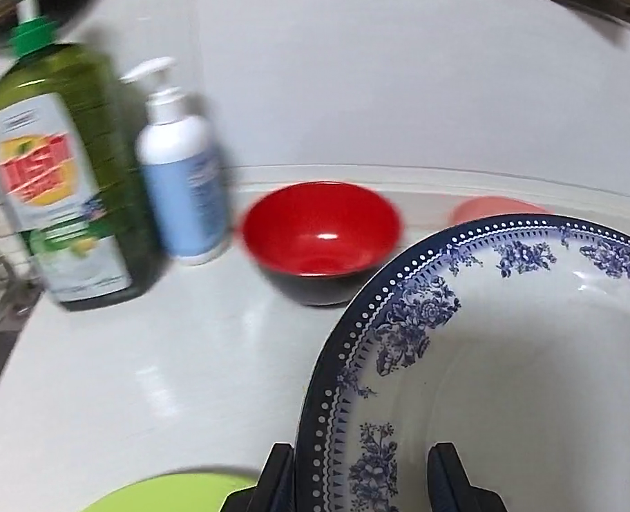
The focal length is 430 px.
Question: Tell me how far into the scene the spot at (45, 389) sits, measured from the camera.
Answer: 256mm from the camera.

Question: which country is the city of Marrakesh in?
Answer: Marrakesh is in Morocco.

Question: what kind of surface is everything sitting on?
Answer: A glossy white countertop

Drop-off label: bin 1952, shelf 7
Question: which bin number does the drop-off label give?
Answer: The label gives bin 1952.

Question: Give me the depth of the blue-and-white plate at (561, 403).
Answer: 107mm from the camera.

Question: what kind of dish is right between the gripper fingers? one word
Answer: Plate

Question: What distance is there between the white counter at (175, 361) and the green soap bottle at (64, 175)?
Answer: Roughly 147mm in a straight line.

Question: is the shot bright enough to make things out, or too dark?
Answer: It's bright enough to make things out clearly.

